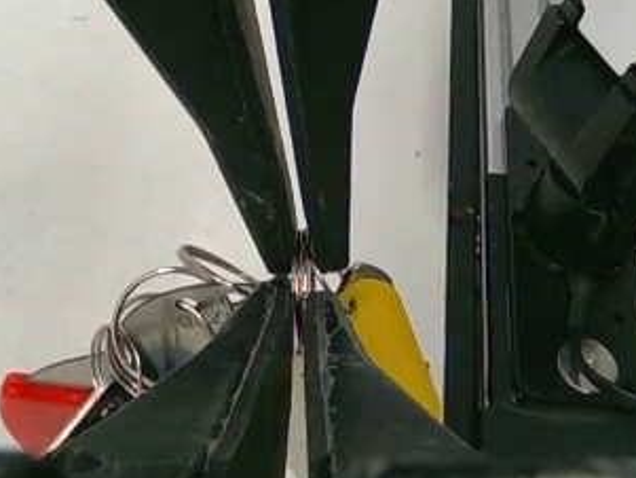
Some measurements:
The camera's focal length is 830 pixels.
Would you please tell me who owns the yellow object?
can't tell from the photo
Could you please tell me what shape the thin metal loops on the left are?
round, like rings
Range to the spot at column 318, row 254 in centimeters? Answer in a sentence.
It's 15 cm away.
What's the distance to the red key at pixel column 43, row 400 from the camera position in centimeters? Answer in a sentence.
The depth is 17 cm.
Which is closer: the spot at column 58, row 240, the spot at column 197, row 20? Reply in plain English.
The spot at column 197, row 20, by the look of it.
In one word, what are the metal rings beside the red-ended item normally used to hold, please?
keys
Which one's further back, the spot at column 588, row 337 or the spot at column 590, row 96? Tell me briefly.
The spot at column 588, row 337, by depth.
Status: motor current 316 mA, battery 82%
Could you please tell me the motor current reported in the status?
316 mA
